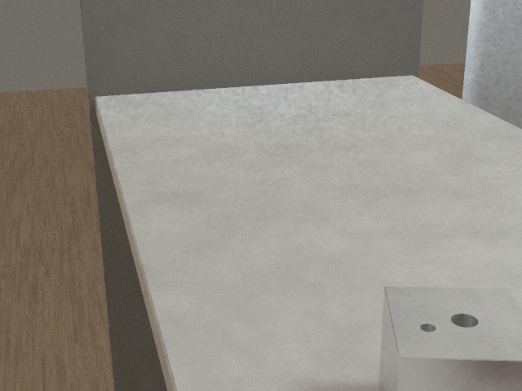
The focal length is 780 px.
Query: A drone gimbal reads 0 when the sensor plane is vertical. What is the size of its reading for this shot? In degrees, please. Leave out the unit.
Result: 21
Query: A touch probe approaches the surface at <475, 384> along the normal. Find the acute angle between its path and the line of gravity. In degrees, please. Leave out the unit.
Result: 90
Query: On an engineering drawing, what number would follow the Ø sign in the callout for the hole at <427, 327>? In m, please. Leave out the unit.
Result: 0.009
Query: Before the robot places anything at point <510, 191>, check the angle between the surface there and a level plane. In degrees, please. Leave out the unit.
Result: 0
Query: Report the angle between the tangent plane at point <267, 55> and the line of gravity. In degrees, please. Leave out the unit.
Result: 0
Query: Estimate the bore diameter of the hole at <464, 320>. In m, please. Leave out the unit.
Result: 0.016
